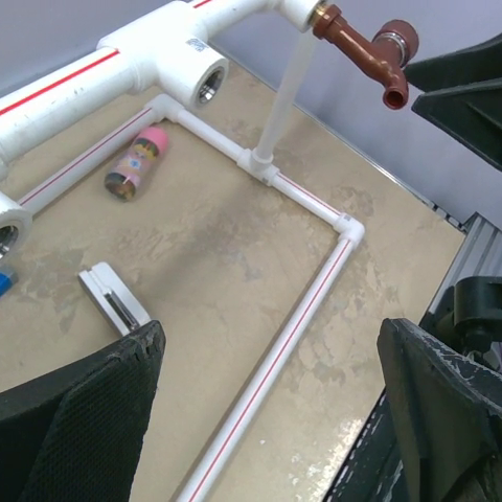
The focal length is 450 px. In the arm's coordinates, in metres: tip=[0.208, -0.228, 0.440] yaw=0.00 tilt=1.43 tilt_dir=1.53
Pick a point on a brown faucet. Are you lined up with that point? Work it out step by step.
Brown faucet: at (381, 56)
Going straight down, the gripper lands at: (178, 489)
Offset right in the picture ~ 0.088 m
Offset up in the picture ~ 0.269 m
Picture right, in the arm's axes = (cos(yaw), sin(yaw)) = (cos(0.00), sin(0.00)) = (1.000, 0.000)
Picture up, in the arm's axes = (-sin(yaw), cos(yaw)) = (0.000, 1.000)
Move = offset right * picture right + offset up * picture up = 0.088 * (1.000, 0.000) + 0.269 * (0.000, 1.000) = (0.088, 0.269) m
Target = tip + move = (0.208, -0.228) + (0.088, 0.269) = (0.296, 0.041) m
Distance to move = sqrt(0.088**2 + 0.269**2) = 0.283 m
Lined up (within 0.02 m)? 0.283 >= 0.02, so no
